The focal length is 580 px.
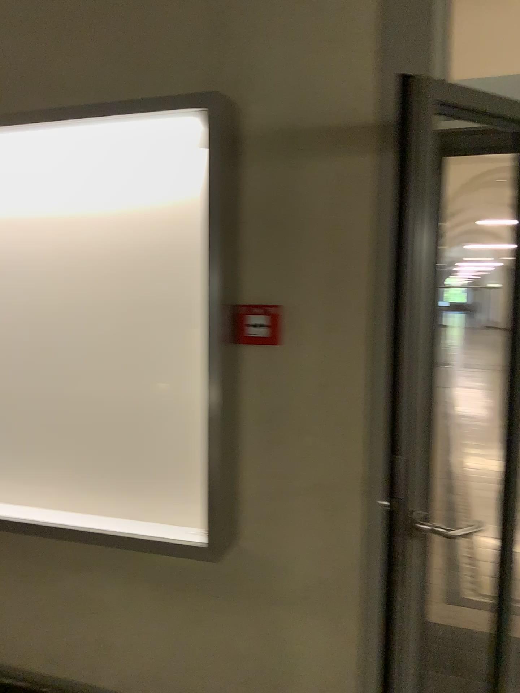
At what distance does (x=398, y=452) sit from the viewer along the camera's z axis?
1561 millimetres

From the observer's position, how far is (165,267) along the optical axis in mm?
2010

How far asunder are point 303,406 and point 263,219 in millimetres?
634

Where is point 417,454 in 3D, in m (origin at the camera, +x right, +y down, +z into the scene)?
(0.38, 0.28, 1.40)

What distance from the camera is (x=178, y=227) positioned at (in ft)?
6.50

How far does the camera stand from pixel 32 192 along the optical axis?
216 centimetres

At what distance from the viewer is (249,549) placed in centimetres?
202

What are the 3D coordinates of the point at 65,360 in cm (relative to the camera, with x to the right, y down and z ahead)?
(-73, 8, 217)

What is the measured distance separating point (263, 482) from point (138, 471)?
1.53ft

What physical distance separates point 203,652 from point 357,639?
0.58 meters

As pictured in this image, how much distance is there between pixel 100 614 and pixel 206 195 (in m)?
1.64

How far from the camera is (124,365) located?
208cm

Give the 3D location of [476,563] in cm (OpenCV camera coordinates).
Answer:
(129, 133, 343)

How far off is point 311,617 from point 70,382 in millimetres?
1200

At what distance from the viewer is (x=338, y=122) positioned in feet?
5.96

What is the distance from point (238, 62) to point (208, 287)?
75 cm

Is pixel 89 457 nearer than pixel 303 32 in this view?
No

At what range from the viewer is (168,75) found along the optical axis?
6.55ft

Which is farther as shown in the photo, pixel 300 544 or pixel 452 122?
pixel 300 544

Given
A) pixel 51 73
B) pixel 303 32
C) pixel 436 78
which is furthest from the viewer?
pixel 51 73

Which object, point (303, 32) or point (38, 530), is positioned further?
point (38, 530)

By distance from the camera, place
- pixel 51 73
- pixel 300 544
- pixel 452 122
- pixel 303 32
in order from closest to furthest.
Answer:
1. pixel 452 122
2. pixel 303 32
3. pixel 300 544
4. pixel 51 73

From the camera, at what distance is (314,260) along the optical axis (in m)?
1.87
